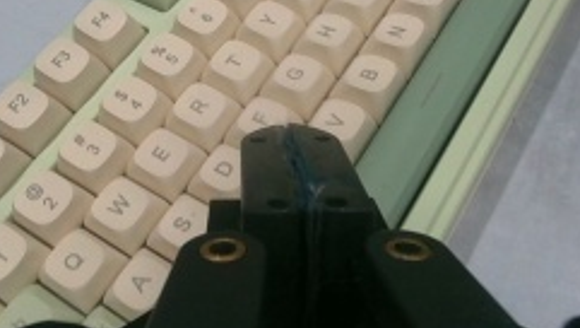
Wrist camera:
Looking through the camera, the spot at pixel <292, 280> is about 8.7 cm away.
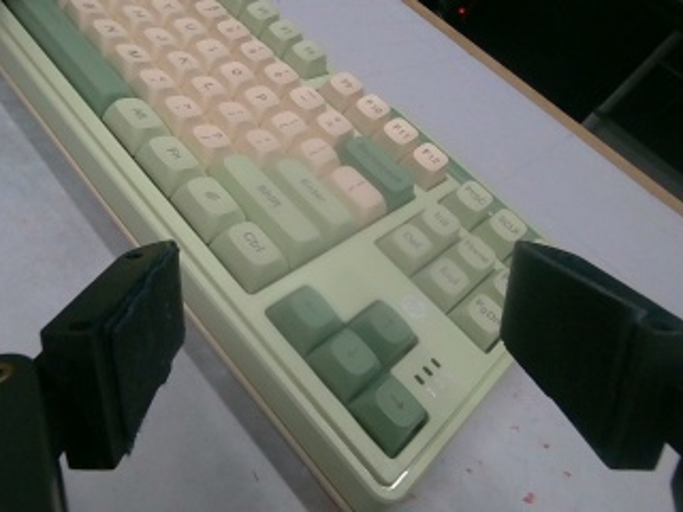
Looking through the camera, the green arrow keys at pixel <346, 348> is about 14.2 cm away.
